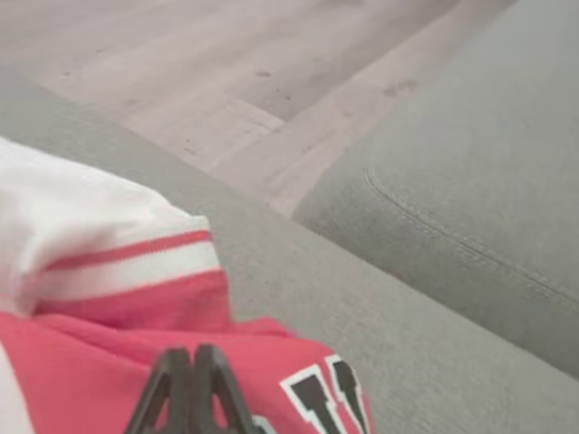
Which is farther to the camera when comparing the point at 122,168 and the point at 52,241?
the point at 122,168

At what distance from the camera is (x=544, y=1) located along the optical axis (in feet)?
2.93

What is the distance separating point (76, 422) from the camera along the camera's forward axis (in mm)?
100

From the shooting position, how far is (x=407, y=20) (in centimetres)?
181.1

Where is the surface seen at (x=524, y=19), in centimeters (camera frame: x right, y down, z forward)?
(29.8, -25.0, 80.3)

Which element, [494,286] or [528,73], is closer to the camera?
[494,286]

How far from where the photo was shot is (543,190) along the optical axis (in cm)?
44.0

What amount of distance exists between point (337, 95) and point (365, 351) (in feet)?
3.73

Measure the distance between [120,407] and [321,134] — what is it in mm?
1094

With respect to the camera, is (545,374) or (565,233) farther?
(565,233)

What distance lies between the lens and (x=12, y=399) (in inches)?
3.89

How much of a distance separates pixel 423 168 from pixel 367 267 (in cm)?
15.9

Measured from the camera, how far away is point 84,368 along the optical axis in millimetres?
108

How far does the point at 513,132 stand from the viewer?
1.634 feet

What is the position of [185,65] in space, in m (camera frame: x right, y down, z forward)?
(-0.243, -0.347, 1.272)

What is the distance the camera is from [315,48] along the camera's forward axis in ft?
4.92

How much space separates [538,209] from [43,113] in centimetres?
35.8
